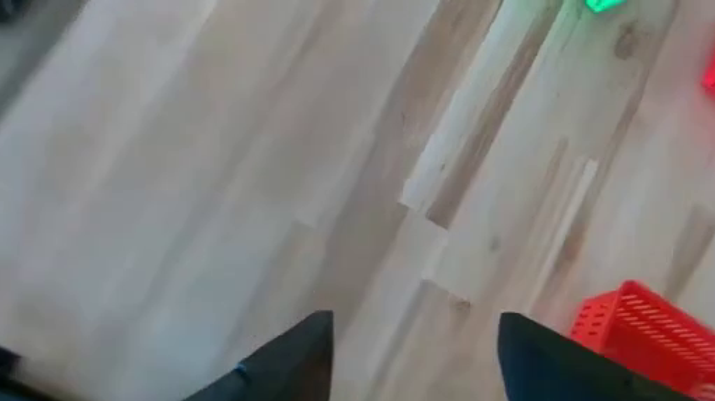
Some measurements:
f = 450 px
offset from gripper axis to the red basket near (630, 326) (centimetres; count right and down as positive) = (18, 12)
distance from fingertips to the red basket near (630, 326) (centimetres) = 31
